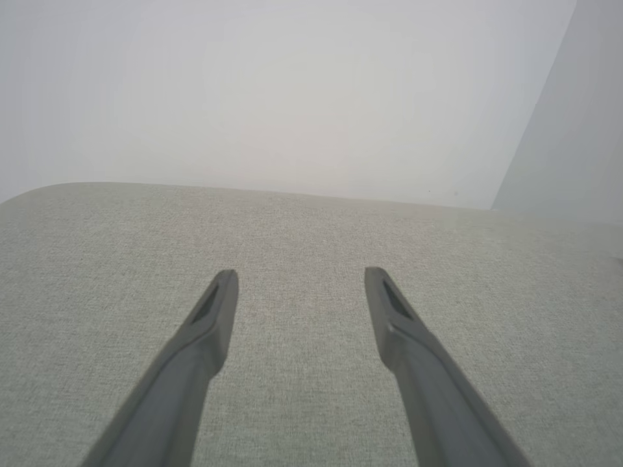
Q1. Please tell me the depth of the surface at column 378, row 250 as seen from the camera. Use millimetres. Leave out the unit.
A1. 361

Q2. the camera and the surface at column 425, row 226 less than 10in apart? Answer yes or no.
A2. No.

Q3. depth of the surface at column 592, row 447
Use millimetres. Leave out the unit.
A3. 211

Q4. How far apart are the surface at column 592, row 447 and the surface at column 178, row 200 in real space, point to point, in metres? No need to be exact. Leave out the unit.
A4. 0.48

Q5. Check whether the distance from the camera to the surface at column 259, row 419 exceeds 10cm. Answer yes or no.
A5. Yes.

